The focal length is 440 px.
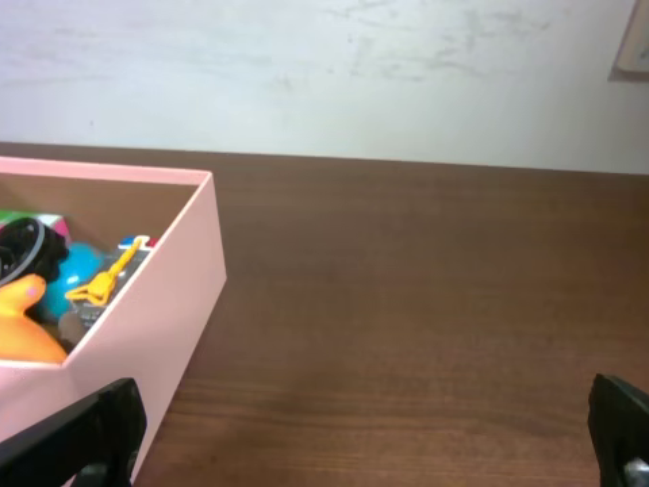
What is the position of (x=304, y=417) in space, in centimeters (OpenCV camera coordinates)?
(-1.2, 10.9, 27.6)

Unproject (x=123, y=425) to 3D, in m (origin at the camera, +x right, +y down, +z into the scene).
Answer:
(-0.040, 0.037, 0.091)

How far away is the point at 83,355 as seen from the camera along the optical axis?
0.185 metres

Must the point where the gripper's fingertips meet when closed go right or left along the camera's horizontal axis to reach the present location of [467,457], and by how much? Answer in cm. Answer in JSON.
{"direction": "right", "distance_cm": 7.8}

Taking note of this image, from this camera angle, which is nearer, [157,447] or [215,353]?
[157,447]

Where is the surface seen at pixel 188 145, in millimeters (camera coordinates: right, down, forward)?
(-188, -136, 623)

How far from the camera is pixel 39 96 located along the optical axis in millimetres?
597

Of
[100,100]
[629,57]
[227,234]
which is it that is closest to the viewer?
[227,234]

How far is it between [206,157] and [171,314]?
37.9 centimetres

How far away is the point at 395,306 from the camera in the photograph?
0.362 meters

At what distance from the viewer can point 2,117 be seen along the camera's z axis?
616 mm

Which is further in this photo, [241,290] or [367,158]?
[367,158]

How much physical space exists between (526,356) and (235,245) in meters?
0.275

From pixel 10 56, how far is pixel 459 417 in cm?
65.9

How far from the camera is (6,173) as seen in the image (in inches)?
13.62

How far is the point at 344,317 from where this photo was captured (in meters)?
0.352

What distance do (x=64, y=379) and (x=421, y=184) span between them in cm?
46.0

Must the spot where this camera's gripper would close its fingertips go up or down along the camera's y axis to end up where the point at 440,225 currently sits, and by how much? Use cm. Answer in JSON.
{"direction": "up", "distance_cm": 5.4}

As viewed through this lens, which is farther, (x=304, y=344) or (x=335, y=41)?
(x=335, y=41)

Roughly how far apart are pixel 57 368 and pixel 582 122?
635 mm

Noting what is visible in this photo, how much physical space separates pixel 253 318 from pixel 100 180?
15.4cm

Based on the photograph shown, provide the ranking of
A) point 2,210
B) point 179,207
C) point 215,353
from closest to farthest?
1. point 215,353
2. point 179,207
3. point 2,210

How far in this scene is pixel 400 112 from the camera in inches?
22.74

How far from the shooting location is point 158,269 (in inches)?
9.82

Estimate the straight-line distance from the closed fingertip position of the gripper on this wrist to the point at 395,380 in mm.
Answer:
218

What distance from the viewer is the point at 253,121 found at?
0.598 metres

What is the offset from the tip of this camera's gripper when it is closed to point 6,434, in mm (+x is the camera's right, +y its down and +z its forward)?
(-142, 47, 101)
